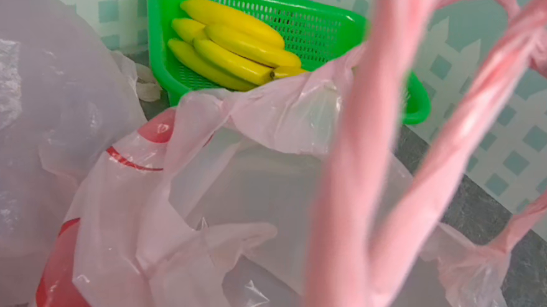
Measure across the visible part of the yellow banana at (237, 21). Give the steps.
Real size ≈ 14.7 cm
Edges: (182, 3), (281, 36)
Size in pixels = √((281 − 182)² + (36 − 3)²) = 104 px
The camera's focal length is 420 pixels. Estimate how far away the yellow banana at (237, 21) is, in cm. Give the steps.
Distance = focal length × real size ÷ size in pixels = 420 × 14.7 ÷ 104 = 59.4 cm
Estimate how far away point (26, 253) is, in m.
0.242
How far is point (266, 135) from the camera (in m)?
0.185
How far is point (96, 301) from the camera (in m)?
0.167
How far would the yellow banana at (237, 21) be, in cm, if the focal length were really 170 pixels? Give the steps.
Distance = focal length × real size ÷ size in pixels = 170 × 14.7 ÷ 104 = 24.0 cm
